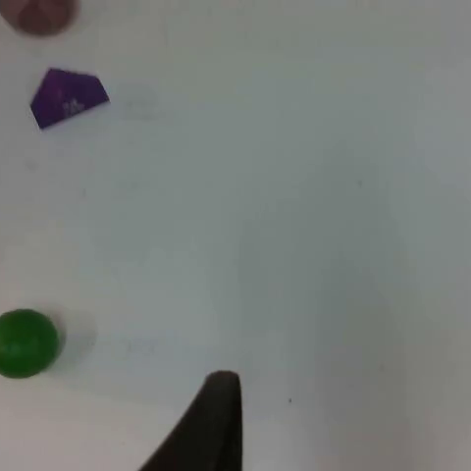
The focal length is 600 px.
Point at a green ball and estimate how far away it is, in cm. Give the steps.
Location: (22, 341)
Edge pixels: (23, 309), (23, 378)
Size in the image = 378 - 309 = 69 px
True size ≈ 4.4 cm
Distance = focal length · true size / size in the image = 600 · 4.4 / 69 = 38.3 cm
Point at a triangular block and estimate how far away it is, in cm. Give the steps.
Location: (70, 97)
Edge pixels: (30, 106), (96, 77)
Size in the image = √((96 - 30)² + (106 - 77)²) = 72 px
True size ≈ 5.7 cm
Distance = focal length · true size / size in the image = 600 · 5.7 / 72 = 47.5 cm
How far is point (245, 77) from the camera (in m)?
0.497
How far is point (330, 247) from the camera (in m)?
0.432
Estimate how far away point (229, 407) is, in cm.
9.8
